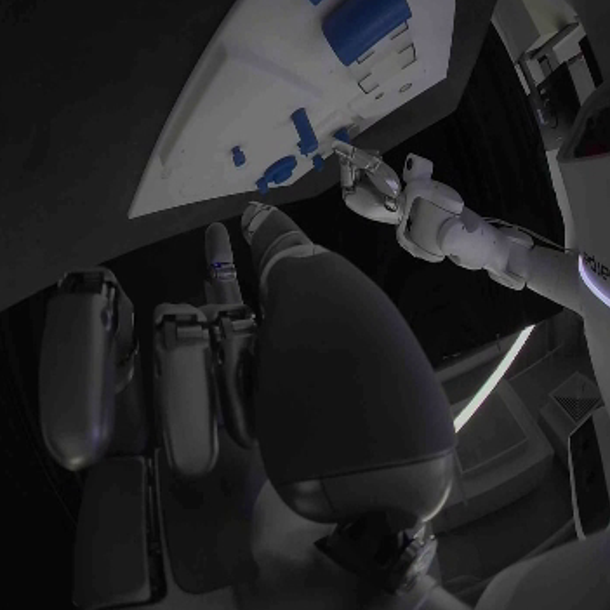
[request] i need the depth for pixel [383, 66]
Write numbers in words.
[reply] one hundred eighty-four millimetres
[request] What distance is pixel [398, 91] from the camera at? Write numbers in words.
[reply] two hundred seventy-eight millimetres
[request] closer one? pixel [211, 96] / pixel [232, 139]
[reply] pixel [211, 96]
[request] From pixel [211, 96], how far is pixel [383, 66]? Write numbers in words.
[reply] one hundred seventy-six millimetres
